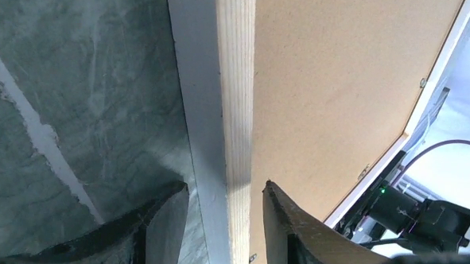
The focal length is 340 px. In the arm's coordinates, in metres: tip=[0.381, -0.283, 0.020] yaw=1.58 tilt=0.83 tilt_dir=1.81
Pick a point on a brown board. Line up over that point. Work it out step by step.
Brown board: pixel (357, 10)
Going straight down, the gripper lands at: (219, 186)
Error right in the image ≈ 0.107 m
Error up in the image ≈ 0.047 m
Image right, in the arm's axes = (cos(yaw), sin(yaw)) = (cos(1.58), sin(1.58)) = (-0.009, 1.000)
Image up, in the arm's axes = (-sin(yaw), cos(yaw)) = (-1.000, -0.009)
Move = error right × image right + error up × image up = 0.107 × (-0.009, 1.000) + 0.047 × (-1.000, -0.009) = (-0.048, 0.107) m
New position = tip + move = (0.381, -0.283) + (-0.048, 0.107) = (0.333, -0.176) m
Distance to move = √((-0.048)² + 0.107²) = 0.117 m
Lined up already (within 0.02 m)? 0.117 ≥ 0.02, so no
